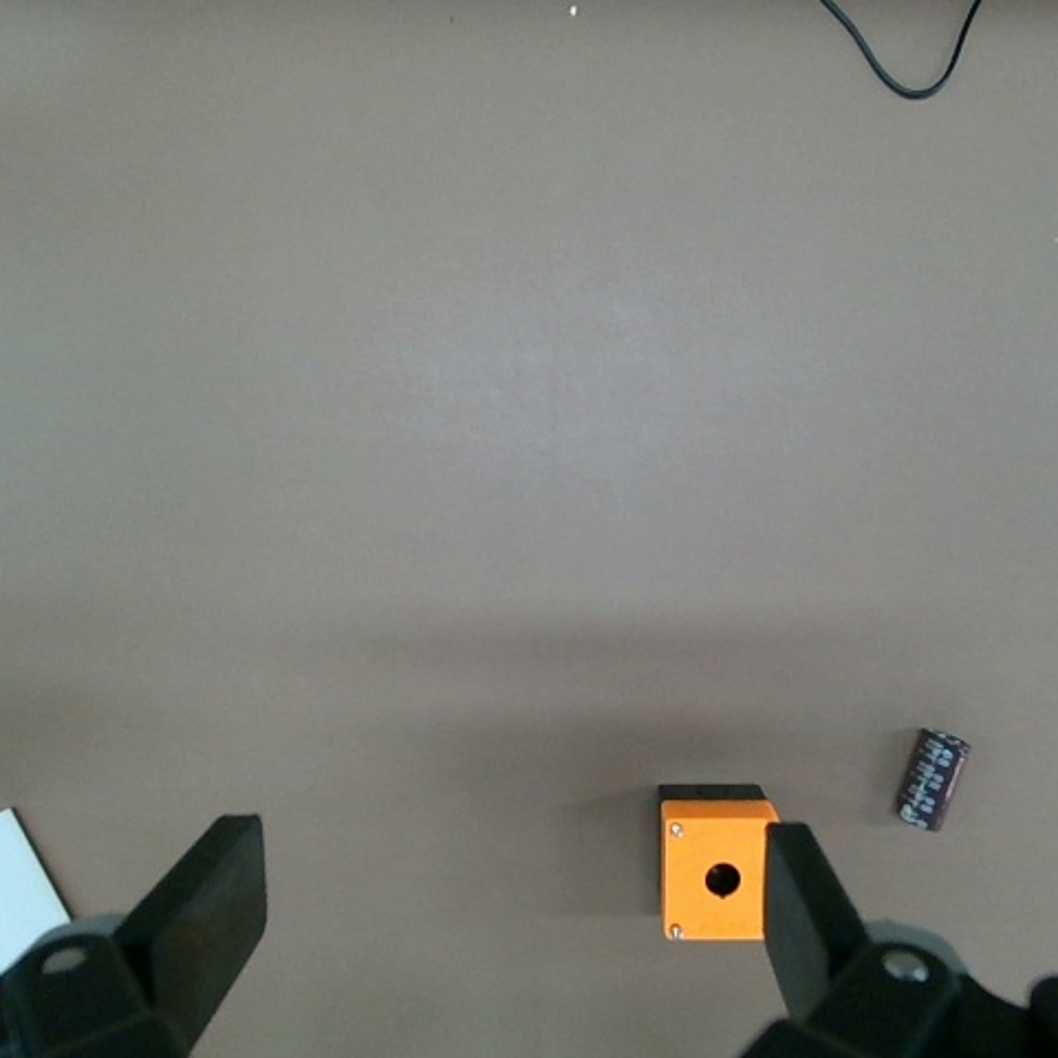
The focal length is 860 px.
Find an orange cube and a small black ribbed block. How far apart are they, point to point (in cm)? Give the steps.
Orange cube: at (717, 871), depth ≈ 53.2 cm
Small black ribbed block: at (933, 779), depth ≈ 56.1 cm
Gap in the image plane ≈ 15.6 cm
Depth gap = 56.1 − 53.2 = 2.9 cm
Straight-line distance = √(gap in the image plane² + depth gap²) = √(15.6² + 2.9²) = 15.9 cm
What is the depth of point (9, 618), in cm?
58.8
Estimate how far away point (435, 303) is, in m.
0.57
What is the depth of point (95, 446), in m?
0.58
